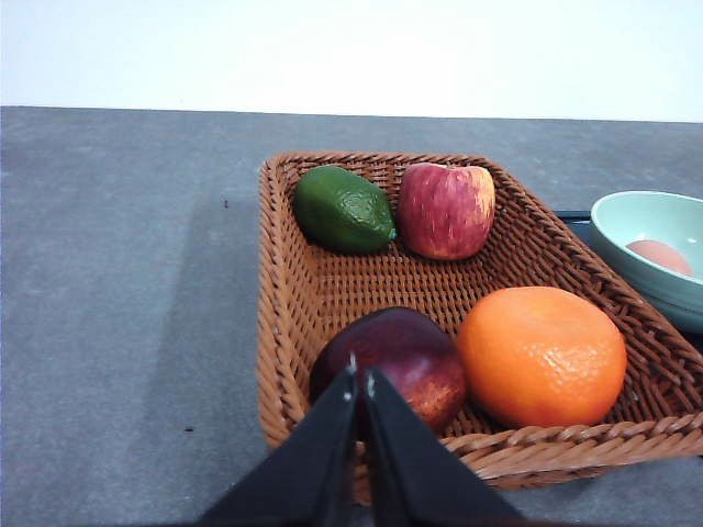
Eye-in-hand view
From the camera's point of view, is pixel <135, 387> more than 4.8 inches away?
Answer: Yes
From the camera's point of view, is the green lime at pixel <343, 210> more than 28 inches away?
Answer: No
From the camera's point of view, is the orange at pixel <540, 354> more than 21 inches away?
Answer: No
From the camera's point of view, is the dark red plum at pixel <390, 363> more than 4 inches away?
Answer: Yes
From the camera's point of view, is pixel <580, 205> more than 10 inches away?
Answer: Yes
